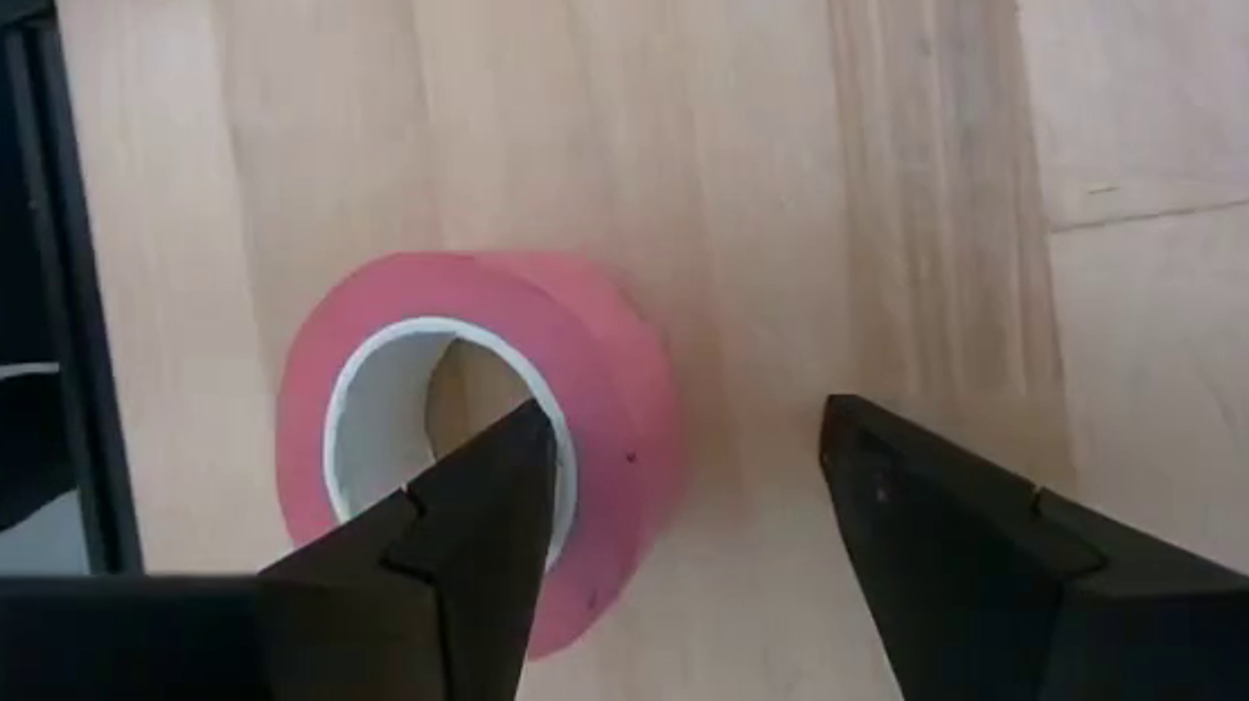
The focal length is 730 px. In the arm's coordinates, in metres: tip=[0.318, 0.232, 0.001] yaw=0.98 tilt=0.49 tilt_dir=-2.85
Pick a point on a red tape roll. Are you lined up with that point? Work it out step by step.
Red tape roll: at (614, 404)
Where the gripper would land: (690, 425)
Error right in the picture ≈ -0.007 m
Error up in the picture ≈ 0.005 m
Picture right, in the arm's axes = (cos(yaw), sin(yaw)) = (cos(0.98), sin(0.98)) = (0.557, 0.830)
Picture up, in the arm's axes = (-sin(yaw), cos(yaw)) = (-0.830, 0.557)
Move = error right * picture right + error up * picture up = -0.007 * (0.557, 0.830) + 0.005 * (-0.830, 0.557) = (-0.008, -0.003) m
New position = tip + move = (0.318, 0.232) + (-0.008, -0.003) = (0.310, 0.229) m
Distance to move = sqrt((-0.008)^2 + (-0.003)^2) = 0.009 m
Lined up (within 0.02 m)? 0.009 < 0.02, so yes
